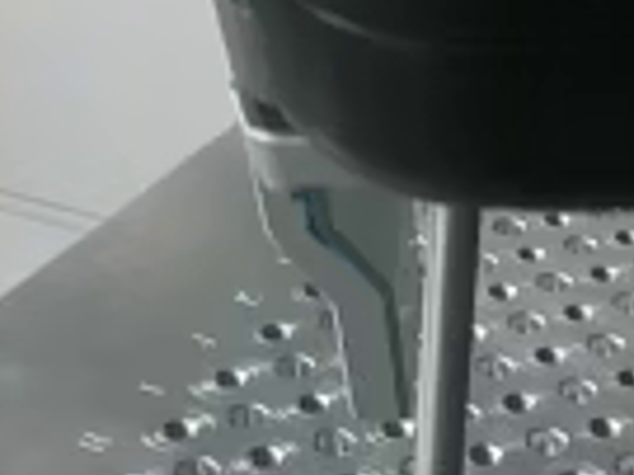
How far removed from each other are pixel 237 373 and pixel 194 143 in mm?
1233

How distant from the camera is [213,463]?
0.971ft

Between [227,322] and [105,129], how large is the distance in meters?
1.274

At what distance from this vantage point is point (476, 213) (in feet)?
0.672

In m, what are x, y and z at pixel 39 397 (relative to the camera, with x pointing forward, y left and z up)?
(0.315, 0.058, -0.034)

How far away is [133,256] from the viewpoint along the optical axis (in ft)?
1.192

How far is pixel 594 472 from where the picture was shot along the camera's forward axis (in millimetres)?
291

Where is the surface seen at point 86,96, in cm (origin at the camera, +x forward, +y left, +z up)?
(158.0, 23.8, 14.7)

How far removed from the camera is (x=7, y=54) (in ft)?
5.255

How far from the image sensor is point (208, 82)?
1.495 m

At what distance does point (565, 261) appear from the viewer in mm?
362

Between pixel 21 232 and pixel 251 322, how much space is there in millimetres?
1385

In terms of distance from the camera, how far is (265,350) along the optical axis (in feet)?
1.078

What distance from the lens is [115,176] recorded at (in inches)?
63.76

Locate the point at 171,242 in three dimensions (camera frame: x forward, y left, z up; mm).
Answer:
(369, 36, -1)
